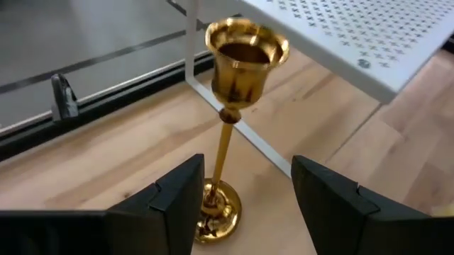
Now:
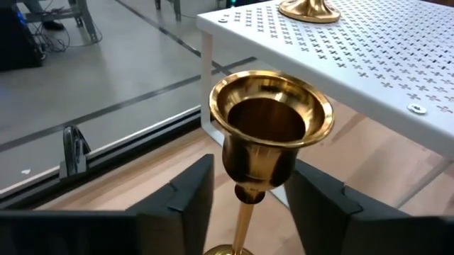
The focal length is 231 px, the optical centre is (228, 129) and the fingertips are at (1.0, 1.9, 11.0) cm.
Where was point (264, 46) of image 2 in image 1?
[247, 2]
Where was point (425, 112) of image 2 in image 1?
[369, 66]
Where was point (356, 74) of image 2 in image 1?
[323, 32]
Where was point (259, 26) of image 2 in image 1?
out of view
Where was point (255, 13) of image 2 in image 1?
out of view
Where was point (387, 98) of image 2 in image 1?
[343, 54]
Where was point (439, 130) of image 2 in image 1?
[376, 80]
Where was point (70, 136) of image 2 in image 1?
[59, 82]
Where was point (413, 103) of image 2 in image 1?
[363, 59]
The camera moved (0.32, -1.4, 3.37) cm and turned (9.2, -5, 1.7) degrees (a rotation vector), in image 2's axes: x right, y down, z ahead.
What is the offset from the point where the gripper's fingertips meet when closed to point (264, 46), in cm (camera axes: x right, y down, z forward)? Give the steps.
Same point in image 1: (247, 2)
Lens distortion: small
Corrected for the turn = (247, 2) rotated by (-9.2, 5, -1.7) degrees = (262, 45)
Shift in x = 262 - 264 = -2 px, too small to triangulate
Depth by eye: about 20.0 cm
Right of the camera = (x - centre x) * depth / focal length = (264 - 228) * 20.0 / 231 = 3.1 cm
Down from the camera = (y - centre y) * depth / focal length = (46 - 129) * 20.0 / 231 = -7.2 cm
From the fingertips = (right, down, depth) - fingertips = (3.1, -7.2, 20.0) - (1.0, 1.9, 11.0) = (2.1, -9.1, 9.0) cm
If I closed now, would that point be between the fingertips? no
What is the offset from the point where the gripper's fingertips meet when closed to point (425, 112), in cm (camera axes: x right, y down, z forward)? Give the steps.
Same point in image 1: (369, 66)
Lens distortion: small, but the parallax is too slight for a reliable depth
Depth by eye: about 14.0 cm
Right of the camera: about 12.2 cm
Down from the camera: about -1.0 cm
From the fingertips = (right, down, depth) - fingertips = (12.2, -1.0, 14.0) - (1.0, 1.9, 11.0) = (11.2, -2.9, 3.0) cm
If I closed now, would that point be between the fingertips? no
